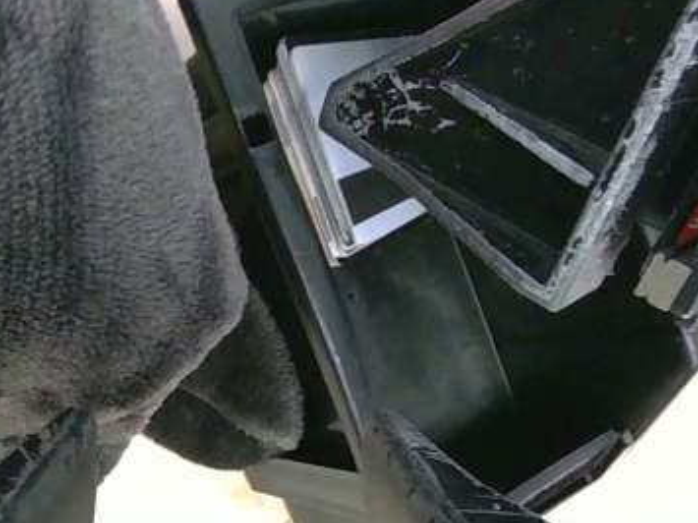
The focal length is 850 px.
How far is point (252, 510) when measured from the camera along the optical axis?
0.864ft

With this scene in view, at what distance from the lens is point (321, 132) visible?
8.40 inches

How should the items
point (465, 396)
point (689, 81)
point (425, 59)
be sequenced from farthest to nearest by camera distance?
1. point (465, 396)
2. point (425, 59)
3. point (689, 81)

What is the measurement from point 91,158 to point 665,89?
0.310 feet

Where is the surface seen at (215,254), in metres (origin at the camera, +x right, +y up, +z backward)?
(-0.024, 0.001, -0.150)

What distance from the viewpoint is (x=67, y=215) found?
11.2 centimetres

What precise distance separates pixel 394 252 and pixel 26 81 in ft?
0.686

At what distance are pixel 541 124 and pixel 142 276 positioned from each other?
0.086 meters

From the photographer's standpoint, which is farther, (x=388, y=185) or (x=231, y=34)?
(x=388, y=185)

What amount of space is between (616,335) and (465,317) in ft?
0.172

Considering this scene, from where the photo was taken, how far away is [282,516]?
26.9cm

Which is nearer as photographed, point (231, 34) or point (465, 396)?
point (231, 34)

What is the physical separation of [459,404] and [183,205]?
19.1 cm

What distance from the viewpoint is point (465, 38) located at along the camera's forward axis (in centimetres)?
18.1

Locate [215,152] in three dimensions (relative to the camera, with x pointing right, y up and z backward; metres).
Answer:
(-0.032, 0.025, -0.197)

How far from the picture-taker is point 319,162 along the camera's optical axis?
212mm

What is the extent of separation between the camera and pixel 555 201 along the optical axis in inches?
6.83

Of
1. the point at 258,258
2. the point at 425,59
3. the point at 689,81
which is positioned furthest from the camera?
the point at 258,258

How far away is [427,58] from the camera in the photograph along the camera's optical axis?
0.186 m

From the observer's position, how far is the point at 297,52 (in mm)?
221

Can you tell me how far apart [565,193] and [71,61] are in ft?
0.330

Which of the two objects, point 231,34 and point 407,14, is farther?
point 407,14

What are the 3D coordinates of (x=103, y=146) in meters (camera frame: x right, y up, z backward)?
(-0.035, 0.016, -0.117)
